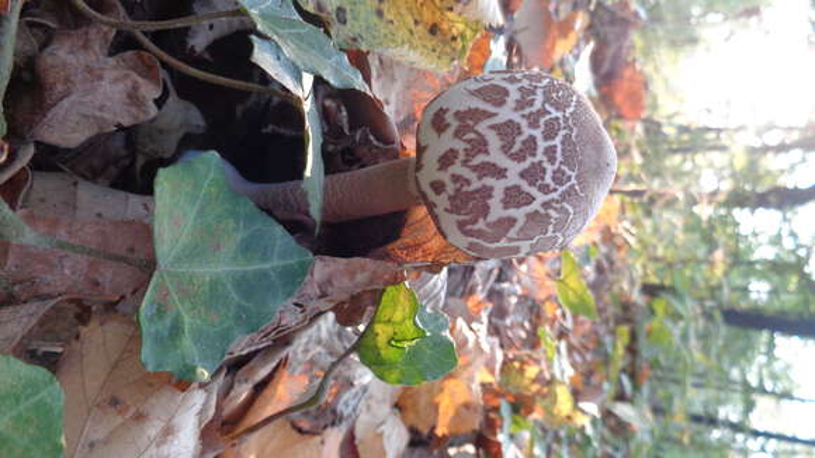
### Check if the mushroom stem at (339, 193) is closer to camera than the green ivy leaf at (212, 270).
No

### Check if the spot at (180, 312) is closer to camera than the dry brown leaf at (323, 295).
Yes

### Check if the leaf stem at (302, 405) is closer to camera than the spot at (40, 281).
No

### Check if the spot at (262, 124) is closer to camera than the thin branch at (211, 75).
No

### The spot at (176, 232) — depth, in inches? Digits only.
7.8

